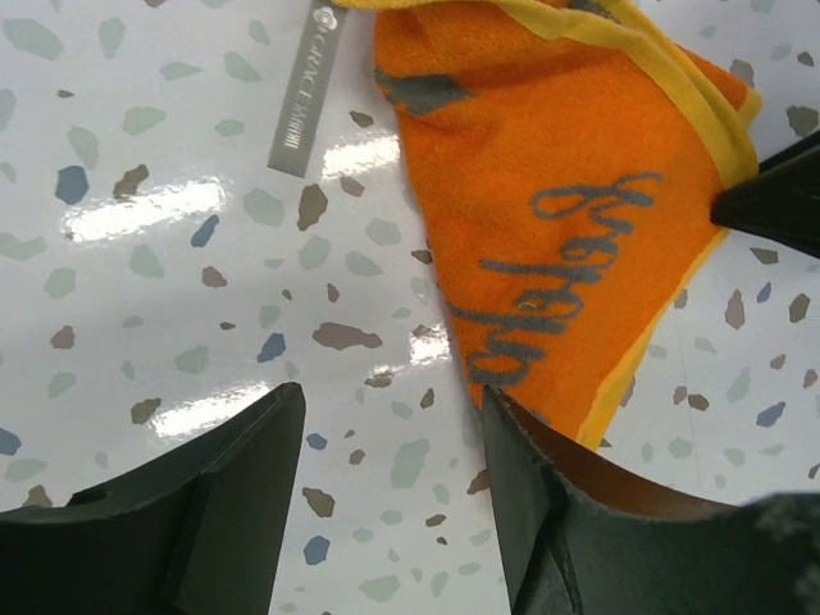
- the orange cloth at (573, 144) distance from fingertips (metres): 0.130
